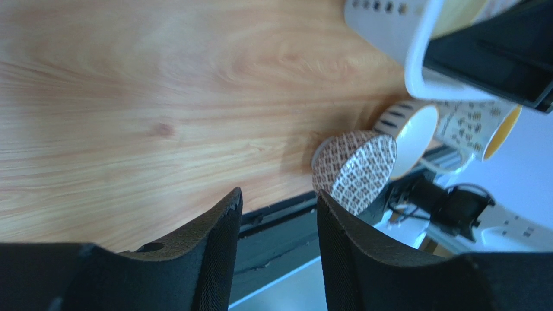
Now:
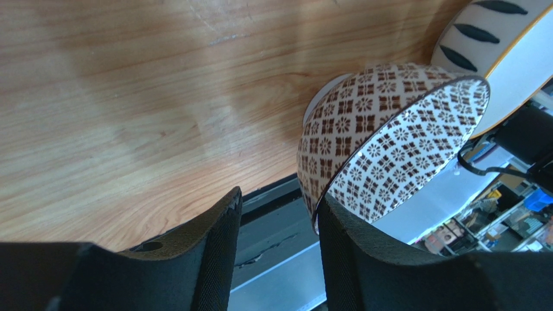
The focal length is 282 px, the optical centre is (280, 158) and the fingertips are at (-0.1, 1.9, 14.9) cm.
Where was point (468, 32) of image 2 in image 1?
[384, 122]
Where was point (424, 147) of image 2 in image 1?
[371, 178]
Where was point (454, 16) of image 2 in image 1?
[378, 116]
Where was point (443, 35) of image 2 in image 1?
[375, 124]
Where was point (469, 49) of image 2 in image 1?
[385, 129]
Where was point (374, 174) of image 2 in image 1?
[348, 190]
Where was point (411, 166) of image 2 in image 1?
[366, 189]
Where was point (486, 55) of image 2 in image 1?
[392, 131]
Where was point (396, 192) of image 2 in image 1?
[359, 204]
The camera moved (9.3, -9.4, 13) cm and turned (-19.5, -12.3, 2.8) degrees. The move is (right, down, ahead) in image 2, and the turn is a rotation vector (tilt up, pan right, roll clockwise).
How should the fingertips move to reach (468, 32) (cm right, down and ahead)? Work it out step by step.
In image 1: (384, 122)
Lens distortion: small, but the parallax is too slight for a reliable depth
Estimated depth ≈ 15.8 cm
Right of the camera ≈ 10.7 cm
Down from the camera ≈ -7.2 cm
From the fingertips = (right, down, depth) − fingertips = (10.7, -7.2, 15.8) − (-0.1, 1.9, 14.9) = (10.8, -9.1, 0.9) cm
Would the fingertips close on that exact spot? no
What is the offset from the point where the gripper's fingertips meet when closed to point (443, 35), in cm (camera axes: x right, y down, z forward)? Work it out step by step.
In image 1: (375, 124)
Lens distortion: small
Corrected for the turn = (375, 124) rotated by (19.5, 12.3, -2.8) degrees = (461, 0)
Shift in y = 0 − 35 = -35 px
Pixels from centre = 0 − 158 = -158 px
Depth = (focal length × move down − pixels from centre × move ahead) / shift = (282 × (-9.4) − (-158) × 13) / (-35) = (-2650.8 − (-2054)) / (-35) = -596.8 / (-35) = 17.1 cm
Right of the camera ≈ 10.1 cm
Down from the camera ≈ -7.5 cm
From the fingertips = (right, down, depth) − fingertips = (10.1, -7.5, 17.1) − (-0.1, 1.9, 14.9) = (10.2, -9.4, 2.2) cm
Would the fingertips close on that exact spot? no
